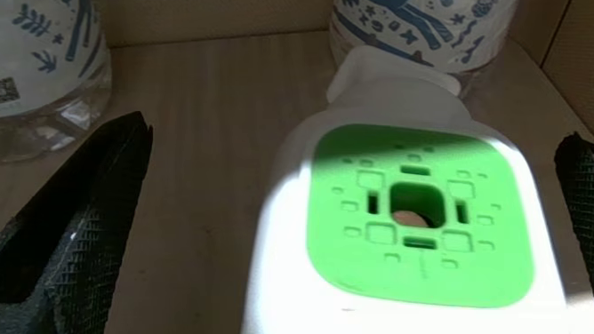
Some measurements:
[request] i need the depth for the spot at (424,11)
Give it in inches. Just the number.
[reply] 7.3
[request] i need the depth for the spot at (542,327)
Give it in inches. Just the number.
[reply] 3.0
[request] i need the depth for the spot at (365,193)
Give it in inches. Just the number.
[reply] 3.2
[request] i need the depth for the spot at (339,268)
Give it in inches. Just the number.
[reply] 2.9
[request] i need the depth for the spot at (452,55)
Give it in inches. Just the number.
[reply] 7.8
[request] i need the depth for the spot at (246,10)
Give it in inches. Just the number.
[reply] 9.5
